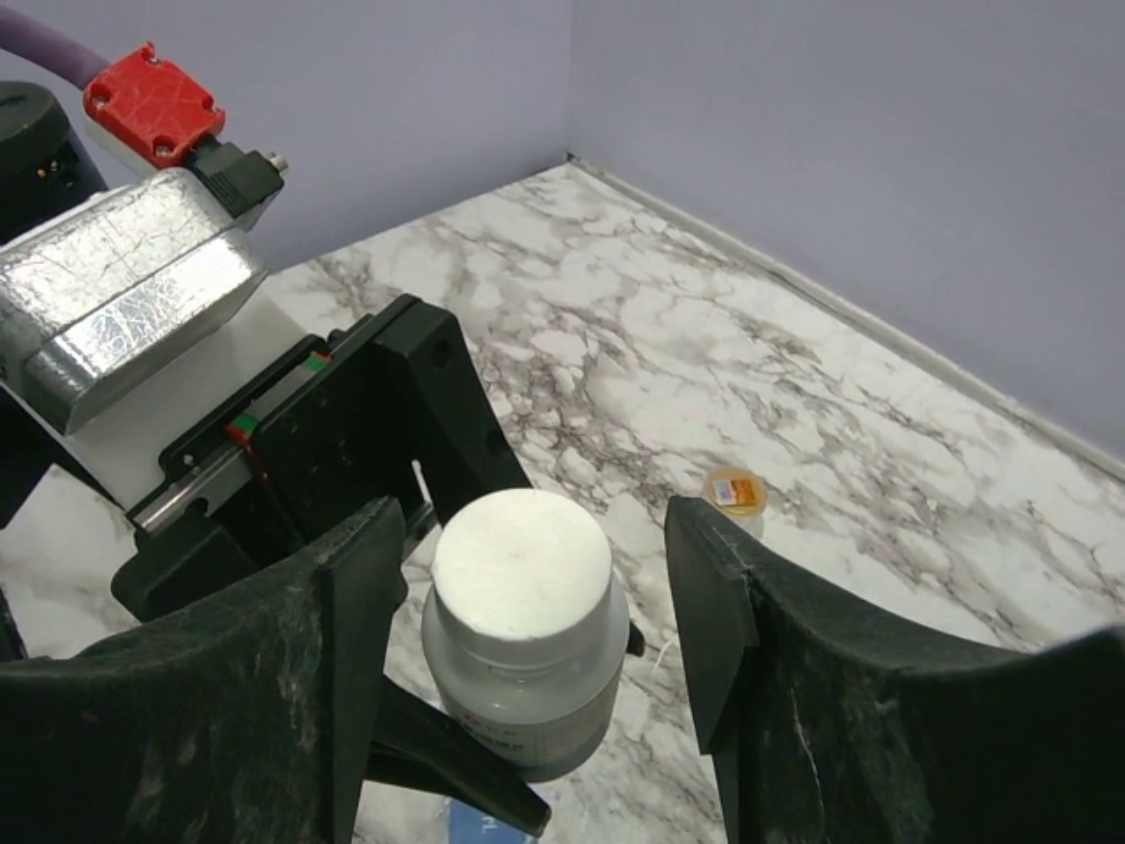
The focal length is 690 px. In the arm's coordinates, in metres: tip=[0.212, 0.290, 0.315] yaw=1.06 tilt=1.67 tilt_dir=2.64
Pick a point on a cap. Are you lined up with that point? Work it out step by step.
Cap: pixel (522, 563)
Where the gripper would land, going straight down: (533, 530)
Offset right in the picture ≈ -0.002 m
Offset up in the picture ≈ -0.009 m
Picture right, in the arm's axes = (cos(yaw), sin(yaw)) = (cos(1.06), sin(1.06)) = (0.489, 0.872)
Picture up, in the arm's axes = (-sin(yaw), cos(yaw)) = (-0.872, 0.489)
Move = offset right × picture right + offset up × picture up = -0.002 × (0.489, 0.872) + (-0.009) × (-0.872, 0.489) = (0.007, -0.006) m
New position = tip + move = (0.212, 0.290) + (0.007, -0.006) = (0.219, 0.284) m
Distance to move = √(0.007² + (-0.006)²) = 0.009 m
Lined up (within 0.02 m)? 0.009 < 0.02, so yes
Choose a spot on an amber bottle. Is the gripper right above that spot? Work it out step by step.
Amber bottle: pixel (737, 491)
Where the gripper would land, going straight down: (533, 530)
Offset right in the picture ≈ 0.125 m
Offset up in the picture ≈ 0.173 m
Picture right, in the arm's axes = (cos(yaw), sin(yaw)) = (cos(1.06), sin(1.06)) = (0.489, 0.872)
Picture up, in the arm's axes = (-sin(yaw), cos(yaw)) = (-0.872, 0.489)
Move = offset right × picture right + offset up × picture up = 0.125 × (0.489, 0.872) + 0.173 × (-0.872, 0.489) = (-0.090, 0.194) m
New position = tip + move = (0.212, 0.290) + (-0.090, 0.194) = (0.122, 0.484) m
Distance to move = √((-0.090)² + 0.194²) = 0.214 m
Lined up (within 0.02 m)? 0.214 ≥ 0.02, so no
